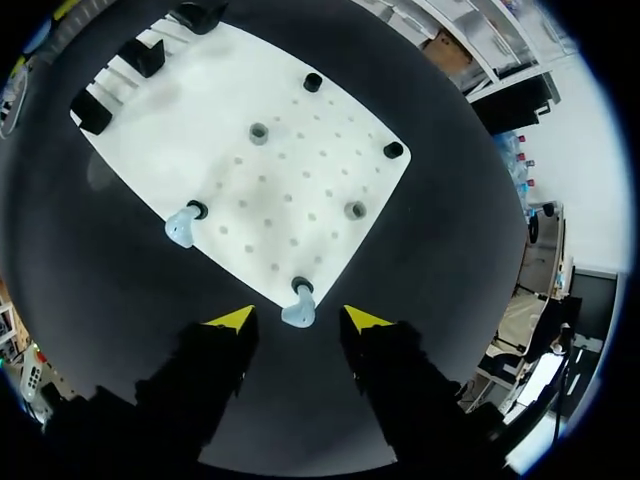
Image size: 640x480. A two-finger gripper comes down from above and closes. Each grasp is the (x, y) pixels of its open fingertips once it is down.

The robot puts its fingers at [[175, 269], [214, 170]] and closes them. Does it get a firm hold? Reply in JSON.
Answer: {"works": true}

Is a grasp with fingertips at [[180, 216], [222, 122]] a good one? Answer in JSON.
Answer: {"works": false, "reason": "finger_hits_object"}

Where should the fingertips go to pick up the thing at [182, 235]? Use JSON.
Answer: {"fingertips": [[166, 212], [220, 229]]}

